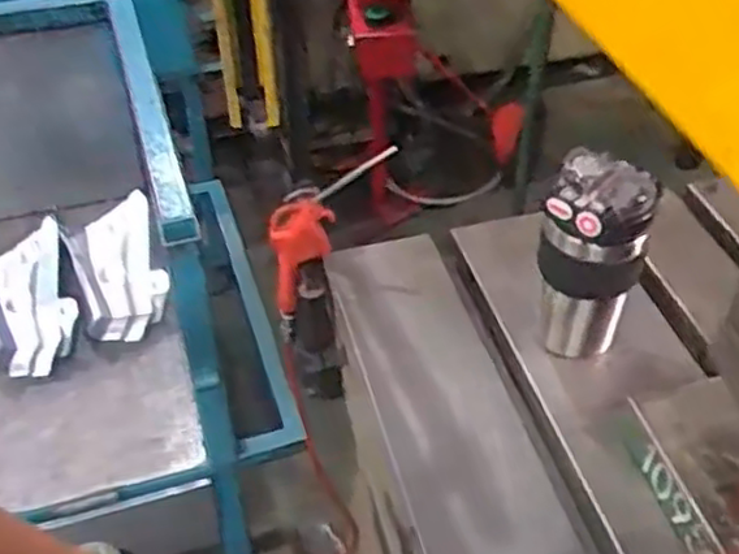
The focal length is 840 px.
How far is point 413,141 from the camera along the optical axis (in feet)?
7.58

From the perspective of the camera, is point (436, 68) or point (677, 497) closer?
point (677, 497)

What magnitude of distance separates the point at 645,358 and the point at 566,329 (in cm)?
7.9

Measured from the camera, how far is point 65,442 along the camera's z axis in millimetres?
1162

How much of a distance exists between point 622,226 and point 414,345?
0.22m

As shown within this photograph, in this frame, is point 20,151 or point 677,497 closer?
point 677,497

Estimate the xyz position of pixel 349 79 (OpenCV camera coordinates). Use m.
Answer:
(-0.049, -0.477, 2.034)

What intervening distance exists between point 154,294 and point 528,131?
1691mm

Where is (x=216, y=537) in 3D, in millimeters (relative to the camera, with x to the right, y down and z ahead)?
(-217, 371, 1188)

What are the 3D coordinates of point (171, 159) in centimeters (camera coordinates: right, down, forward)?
(-22.1, -13.1, 93.1)

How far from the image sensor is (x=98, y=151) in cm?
130.3

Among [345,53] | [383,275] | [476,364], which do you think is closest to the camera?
[476,364]

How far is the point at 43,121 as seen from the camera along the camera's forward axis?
1281 mm

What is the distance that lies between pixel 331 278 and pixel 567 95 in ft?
6.11

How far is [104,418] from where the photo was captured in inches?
45.92

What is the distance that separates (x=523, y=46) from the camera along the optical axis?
85.11 inches

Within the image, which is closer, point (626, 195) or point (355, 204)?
point (626, 195)

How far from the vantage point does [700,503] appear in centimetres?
61.5

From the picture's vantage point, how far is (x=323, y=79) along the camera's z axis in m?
2.06

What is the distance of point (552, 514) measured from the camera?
638mm

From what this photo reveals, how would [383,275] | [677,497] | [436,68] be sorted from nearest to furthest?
[677,497]
[383,275]
[436,68]

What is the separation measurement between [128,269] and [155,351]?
0.12 meters

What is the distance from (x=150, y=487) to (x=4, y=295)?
35.3 centimetres
